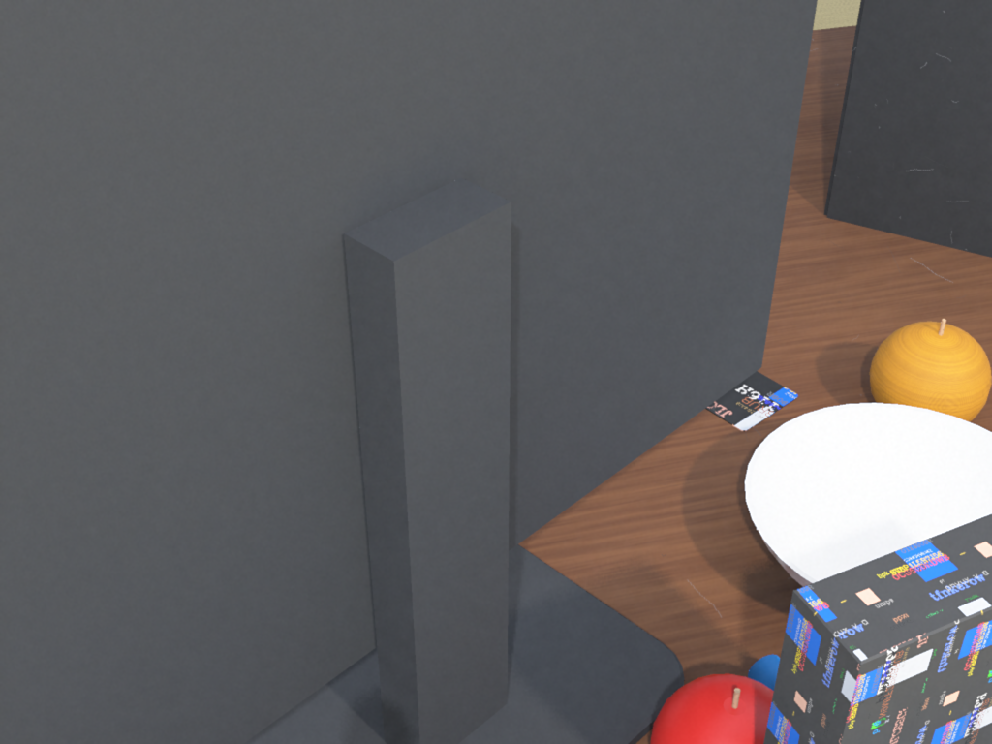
From the viewpoint of this photo, the bowl near (865,484) is 74 centimeters away.
Of pixel (13,451) and pixel (925,114), the lower depth value goes to pixel (13,451).
From the camera's viewpoint, the closer of pixel (467,290) and pixel (462,580) is pixel (467,290).
Looking through the camera, pixel (26,286) is about 36 centimeters away.
The range from the camera to pixel (355,357) is 47 centimeters.
From the bowl near (865,484) to pixel (13,451) it is 50 centimeters.
Pixel (925,114) and pixel (462,580) sit about 56 centimeters from each other.
